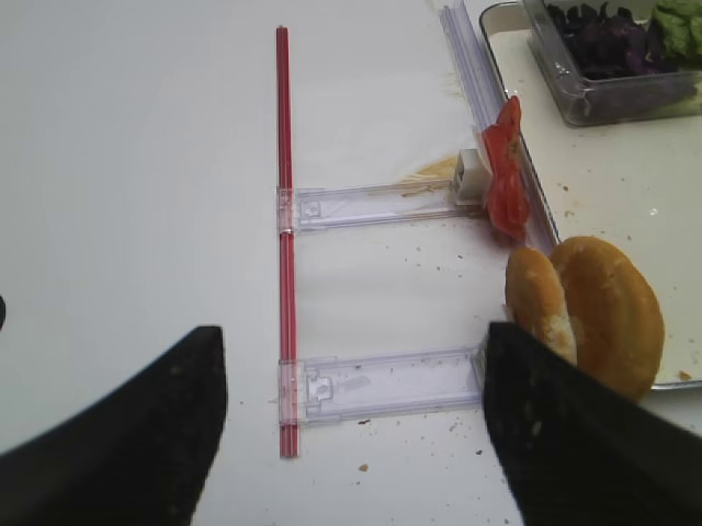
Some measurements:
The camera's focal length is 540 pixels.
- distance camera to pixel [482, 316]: 35.4 centimetres
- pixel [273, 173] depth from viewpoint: 42.8 centimetres
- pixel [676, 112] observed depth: 44.0 centimetres
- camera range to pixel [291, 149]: 44.1 centimetres
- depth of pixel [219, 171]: 43.1 centimetres
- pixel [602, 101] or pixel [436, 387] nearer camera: pixel [436, 387]
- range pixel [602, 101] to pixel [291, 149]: 24.9 centimetres
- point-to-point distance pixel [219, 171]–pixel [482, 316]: 23.2 centimetres
